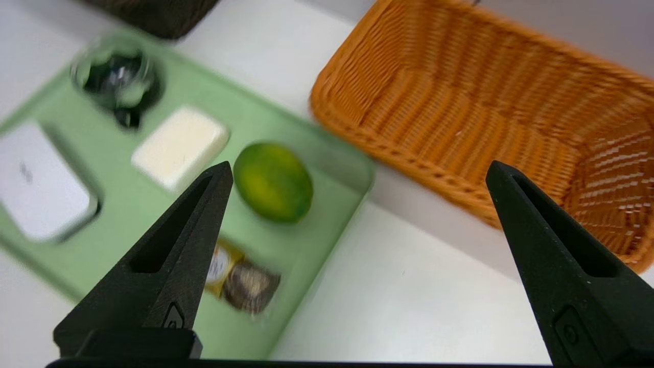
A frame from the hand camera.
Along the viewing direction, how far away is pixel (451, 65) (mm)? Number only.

370

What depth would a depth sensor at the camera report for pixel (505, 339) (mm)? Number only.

296

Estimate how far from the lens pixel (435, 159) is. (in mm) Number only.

353

